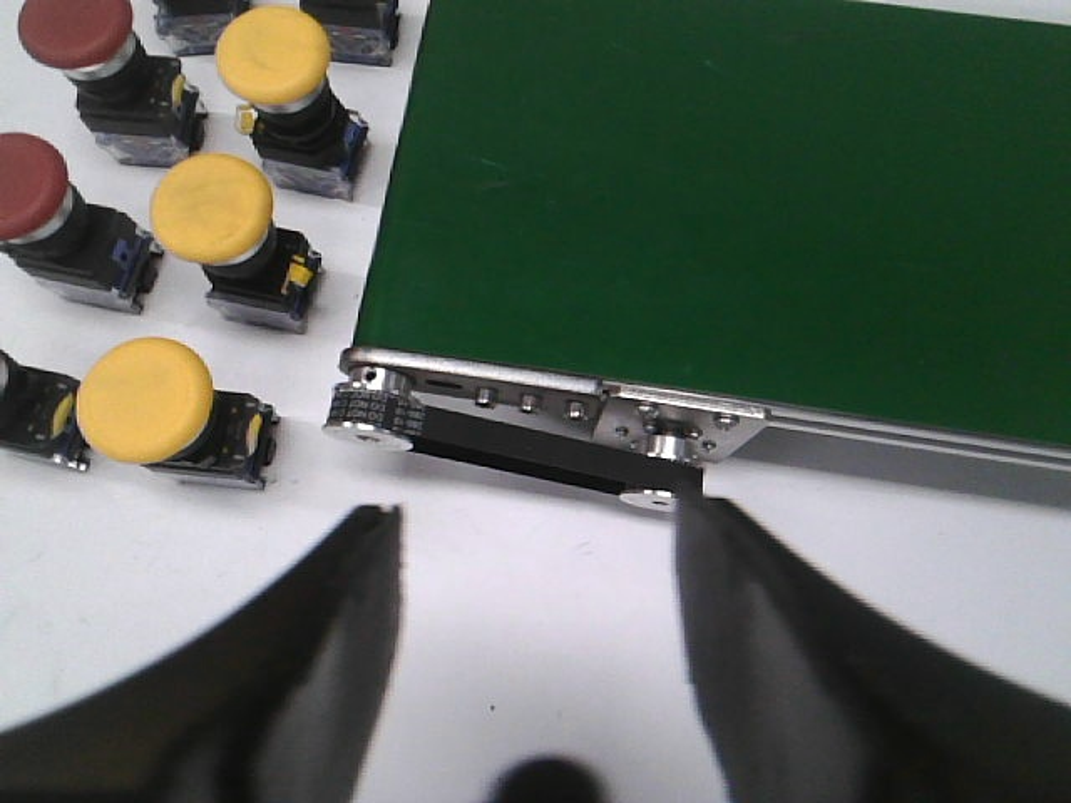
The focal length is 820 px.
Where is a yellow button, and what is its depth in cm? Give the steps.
Pixel: (146, 393)
Edges: (77, 400), (211, 400)
Span in the image = 211 - 77 = 134 px
Physical span ≈ 3.8 cm
Depth = focal length * physical span / span in the image = 820 * 3.8 / 134 = 23.3 cm
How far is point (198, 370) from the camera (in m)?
0.245
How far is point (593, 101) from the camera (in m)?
0.277
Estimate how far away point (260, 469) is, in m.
0.296
